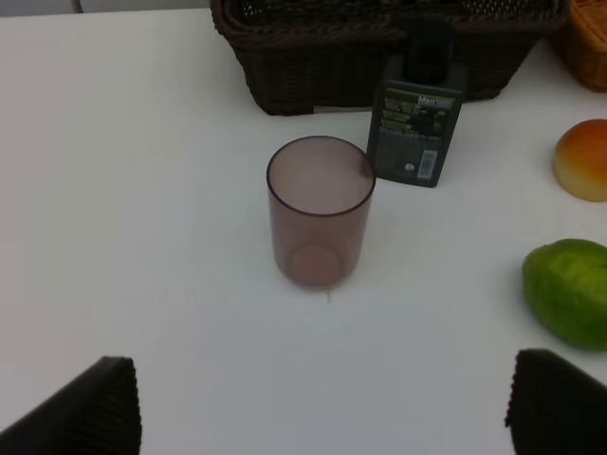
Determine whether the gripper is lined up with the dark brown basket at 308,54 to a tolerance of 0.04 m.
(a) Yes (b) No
(a) Yes
